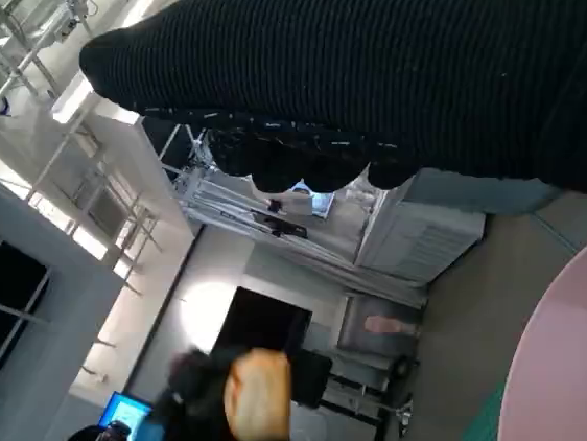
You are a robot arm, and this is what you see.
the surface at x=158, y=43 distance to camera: 10.1 centimeters.
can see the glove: True.
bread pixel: x=258, y=394
